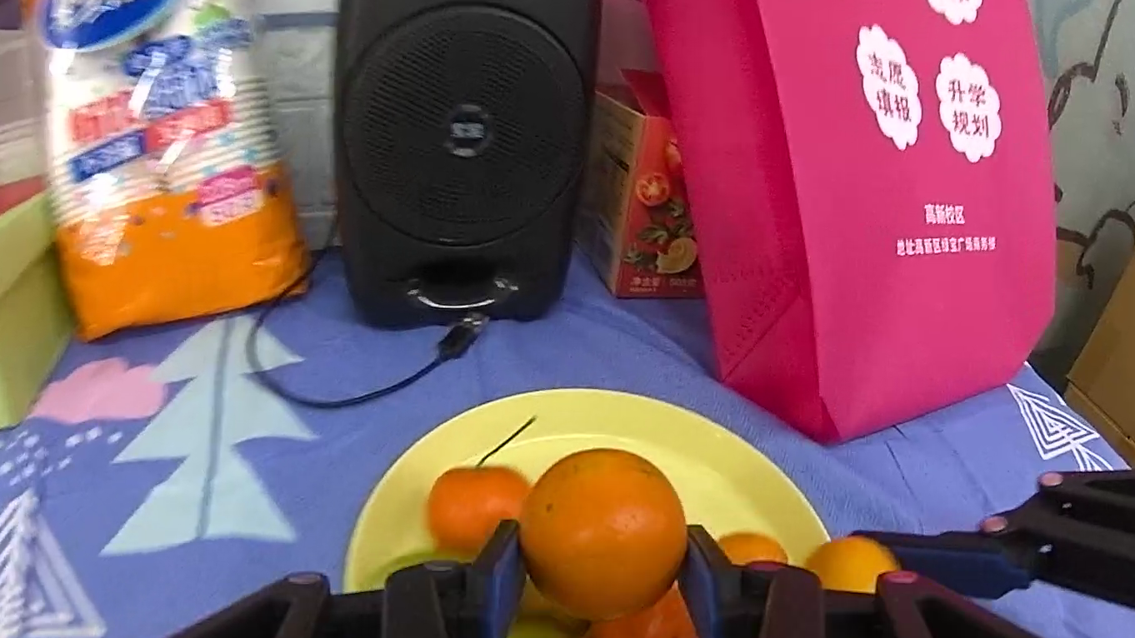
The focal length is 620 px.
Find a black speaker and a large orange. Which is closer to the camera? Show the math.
Black speaker: pixel (469, 15), depth ≈ 23.4 cm
Large orange: pixel (603, 537), depth ≈ 12.6 cm
Compare the depths: 12.6 < 23.4
Answer: large orange
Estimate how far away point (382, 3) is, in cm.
22.1
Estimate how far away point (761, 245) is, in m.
0.271
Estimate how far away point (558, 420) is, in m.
0.272
